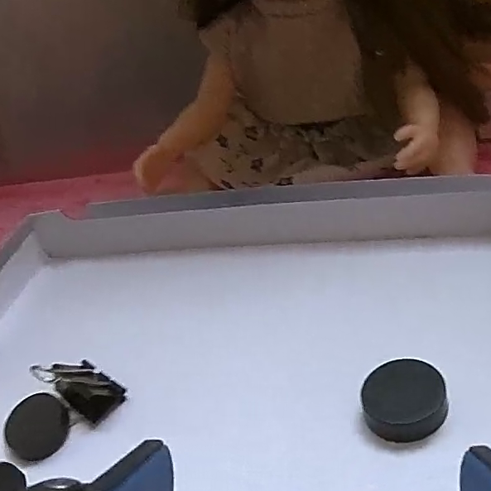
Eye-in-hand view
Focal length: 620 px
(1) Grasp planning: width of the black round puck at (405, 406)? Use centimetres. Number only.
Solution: 3.3
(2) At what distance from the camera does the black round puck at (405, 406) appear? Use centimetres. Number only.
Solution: 22.9
